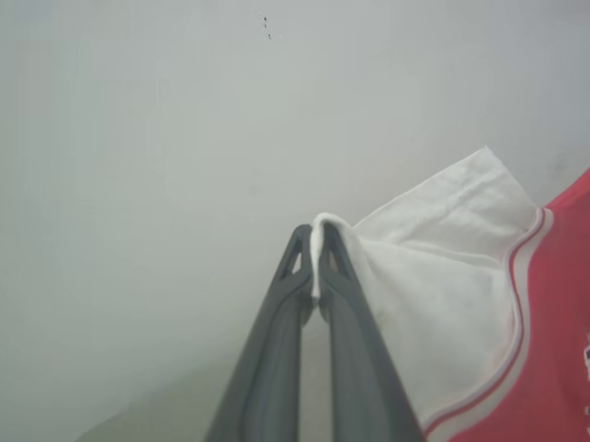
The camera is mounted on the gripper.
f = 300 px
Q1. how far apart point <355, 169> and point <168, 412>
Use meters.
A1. Close to 0.517 meters.

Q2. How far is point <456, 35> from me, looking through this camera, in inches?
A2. Somewhere near 21.4 inches.

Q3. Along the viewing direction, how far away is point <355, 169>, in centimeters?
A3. 58.5 centimeters or so.

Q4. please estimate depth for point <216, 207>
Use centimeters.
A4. Roughly 57.8 centimeters from the viewpoint.

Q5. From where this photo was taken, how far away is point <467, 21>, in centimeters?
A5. Roughly 53.8 centimeters from the viewpoint.

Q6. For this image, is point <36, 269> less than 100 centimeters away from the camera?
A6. yes

